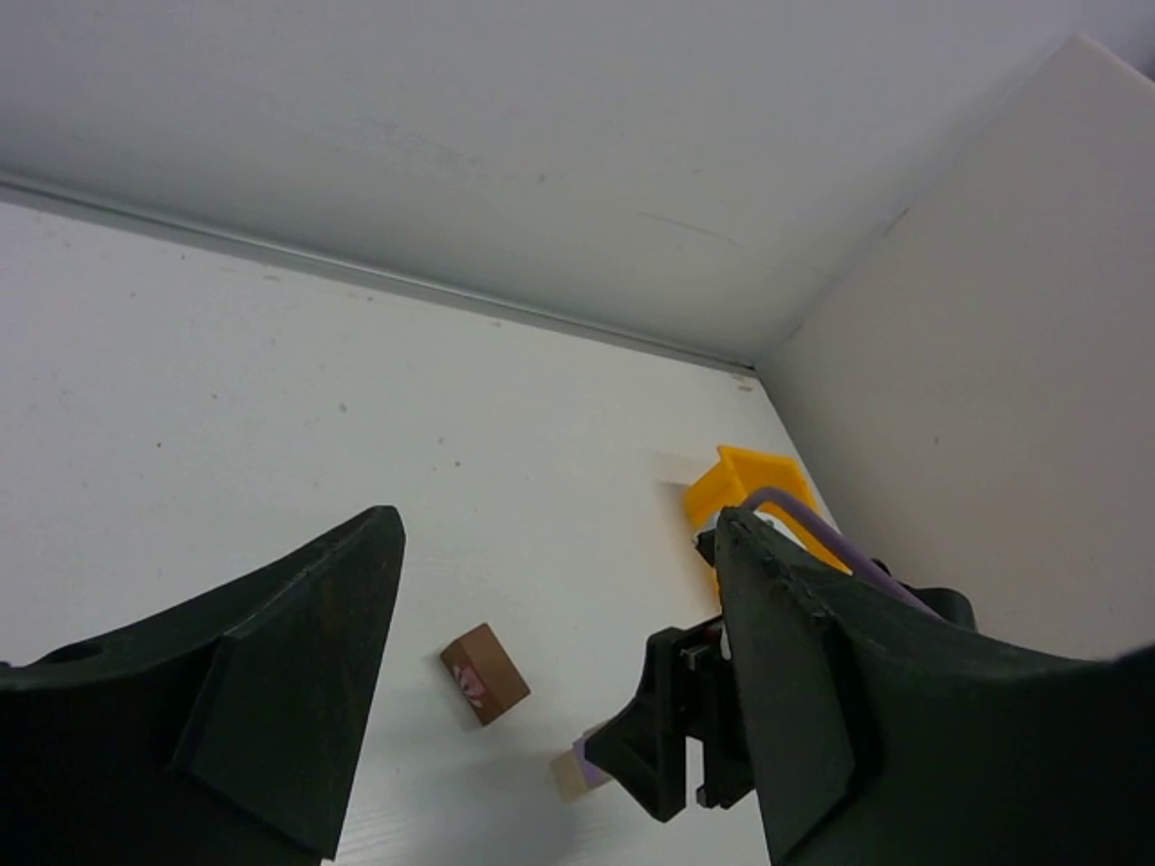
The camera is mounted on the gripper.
1. What's the actual width across the brown block?
0.038 m
2. how long is the brown block actually, not in the image
0.057 m
